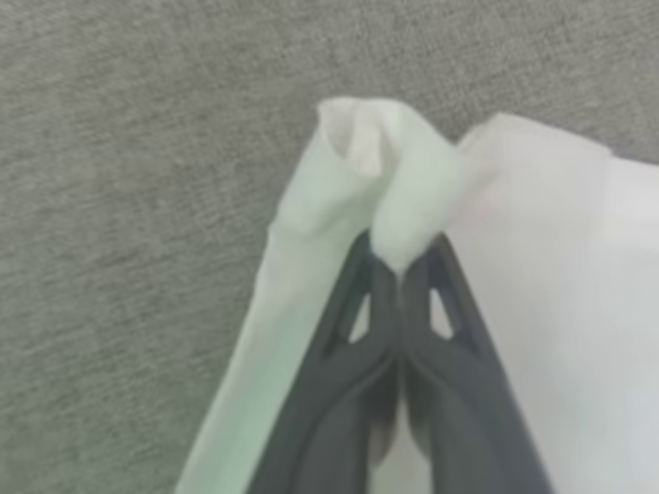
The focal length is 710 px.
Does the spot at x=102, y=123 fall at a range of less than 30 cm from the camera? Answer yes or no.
Yes
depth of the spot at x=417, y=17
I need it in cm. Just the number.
14.9
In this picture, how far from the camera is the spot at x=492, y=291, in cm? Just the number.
14.6
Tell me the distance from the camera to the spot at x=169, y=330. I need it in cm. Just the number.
14.6
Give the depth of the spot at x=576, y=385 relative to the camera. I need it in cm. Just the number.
14.7
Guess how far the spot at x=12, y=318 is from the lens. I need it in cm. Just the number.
14.6
